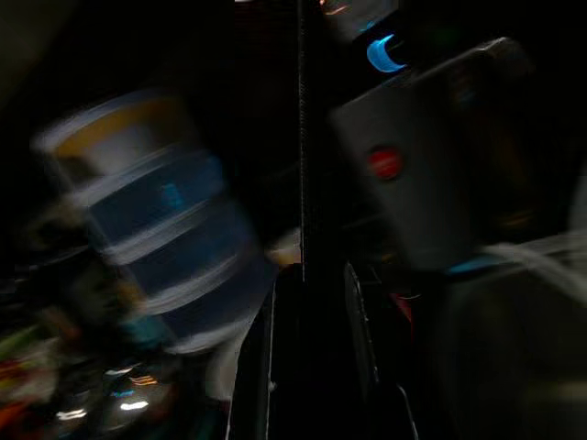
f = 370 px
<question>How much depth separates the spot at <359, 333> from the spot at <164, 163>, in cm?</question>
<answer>44.9</answer>
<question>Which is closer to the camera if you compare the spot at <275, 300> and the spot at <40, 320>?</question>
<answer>spot at <275, 300></answer>
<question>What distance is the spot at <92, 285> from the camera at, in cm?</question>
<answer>85.3</answer>
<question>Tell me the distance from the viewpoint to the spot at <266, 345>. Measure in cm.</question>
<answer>7.3</answer>
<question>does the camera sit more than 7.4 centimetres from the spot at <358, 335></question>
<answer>yes</answer>
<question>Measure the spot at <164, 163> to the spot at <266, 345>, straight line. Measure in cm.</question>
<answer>51.1</answer>
